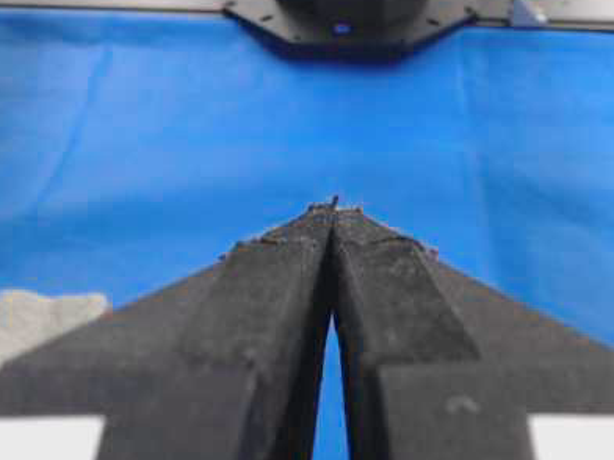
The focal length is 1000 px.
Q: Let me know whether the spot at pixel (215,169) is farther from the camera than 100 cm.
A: no
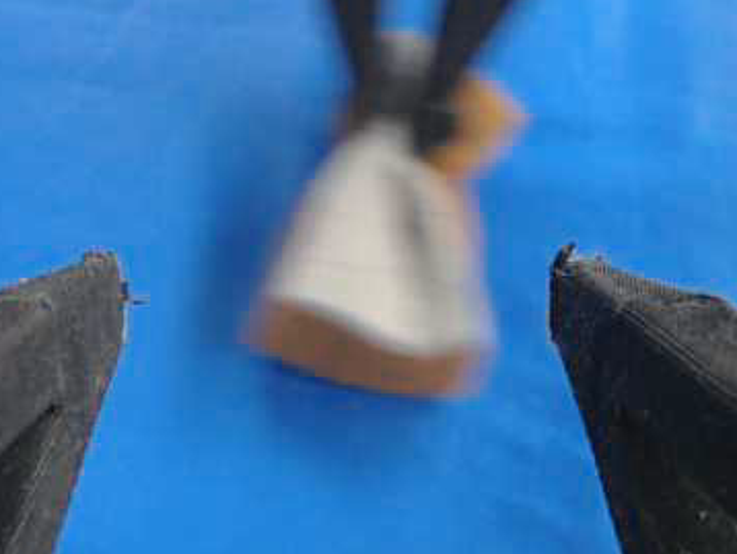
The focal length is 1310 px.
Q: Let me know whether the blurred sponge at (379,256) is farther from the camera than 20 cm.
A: yes
